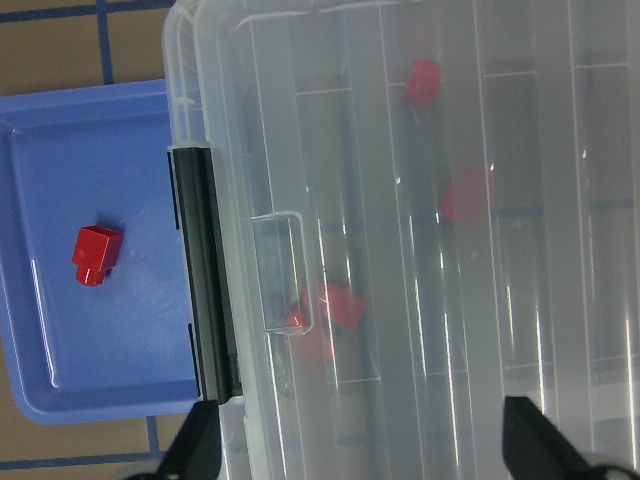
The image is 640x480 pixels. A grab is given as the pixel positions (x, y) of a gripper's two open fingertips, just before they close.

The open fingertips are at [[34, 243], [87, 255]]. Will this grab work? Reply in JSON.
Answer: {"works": false, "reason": "finger_hits_object"}

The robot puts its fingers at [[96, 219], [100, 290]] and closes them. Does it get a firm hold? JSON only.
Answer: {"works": true}

